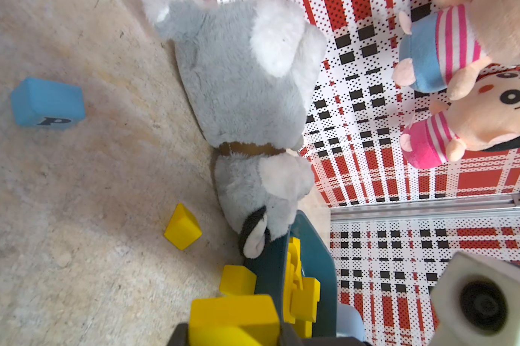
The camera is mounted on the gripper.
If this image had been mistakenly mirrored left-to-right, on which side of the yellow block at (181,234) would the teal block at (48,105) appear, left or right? right
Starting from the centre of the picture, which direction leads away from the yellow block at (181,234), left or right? right
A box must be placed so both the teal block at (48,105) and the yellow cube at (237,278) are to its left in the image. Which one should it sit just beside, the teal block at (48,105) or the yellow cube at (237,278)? the yellow cube
